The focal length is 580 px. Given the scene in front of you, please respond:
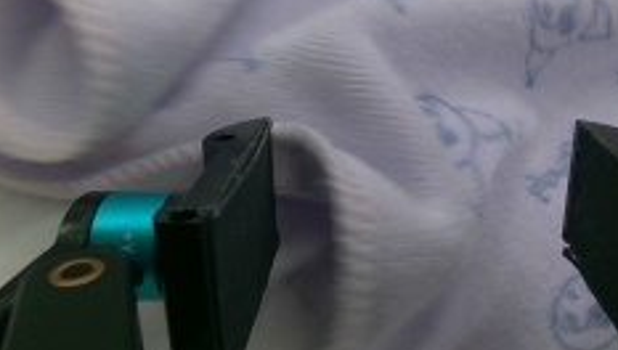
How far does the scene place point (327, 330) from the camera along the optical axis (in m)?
0.091

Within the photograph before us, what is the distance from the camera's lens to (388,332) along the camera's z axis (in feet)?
0.296

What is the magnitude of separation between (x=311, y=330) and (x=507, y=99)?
83mm

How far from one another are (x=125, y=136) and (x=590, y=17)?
0.128m

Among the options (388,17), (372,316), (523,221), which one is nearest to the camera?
(372,316)

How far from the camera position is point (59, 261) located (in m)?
0.071

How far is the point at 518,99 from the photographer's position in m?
0.143

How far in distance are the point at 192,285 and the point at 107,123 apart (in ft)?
0.129

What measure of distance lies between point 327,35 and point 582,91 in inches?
3.11

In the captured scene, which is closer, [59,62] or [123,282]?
[123,282]

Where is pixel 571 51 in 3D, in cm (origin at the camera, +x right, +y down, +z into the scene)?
(7.3, -3.4, 15.3)

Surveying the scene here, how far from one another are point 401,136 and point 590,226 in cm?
4.1

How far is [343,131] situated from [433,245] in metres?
0.031

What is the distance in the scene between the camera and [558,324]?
95mm

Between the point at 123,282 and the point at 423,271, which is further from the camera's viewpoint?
the point at 423,271

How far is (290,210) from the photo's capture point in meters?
0.101

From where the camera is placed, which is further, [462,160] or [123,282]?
[462,160]

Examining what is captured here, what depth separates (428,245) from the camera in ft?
0.309

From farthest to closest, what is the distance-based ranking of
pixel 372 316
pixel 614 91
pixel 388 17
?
pixel 614 91 → pixel 388 17 → pixel 372 316

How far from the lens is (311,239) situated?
98 millimetres

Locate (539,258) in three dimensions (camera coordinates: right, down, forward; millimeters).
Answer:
(42, 15, 103)

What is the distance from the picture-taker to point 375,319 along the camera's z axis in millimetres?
89

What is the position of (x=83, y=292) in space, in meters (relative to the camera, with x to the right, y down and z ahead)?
(-0.024, 0.013, 0.066)
